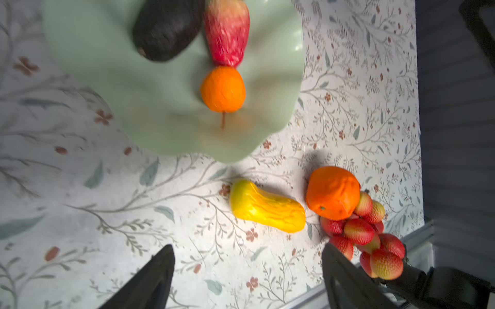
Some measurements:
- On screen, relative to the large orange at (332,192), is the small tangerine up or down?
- up
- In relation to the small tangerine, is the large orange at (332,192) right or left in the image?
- right
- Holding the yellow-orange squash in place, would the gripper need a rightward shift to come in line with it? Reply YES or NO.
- YES
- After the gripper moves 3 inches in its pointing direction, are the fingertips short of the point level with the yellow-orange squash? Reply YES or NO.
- YES
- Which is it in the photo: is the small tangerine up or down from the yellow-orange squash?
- up
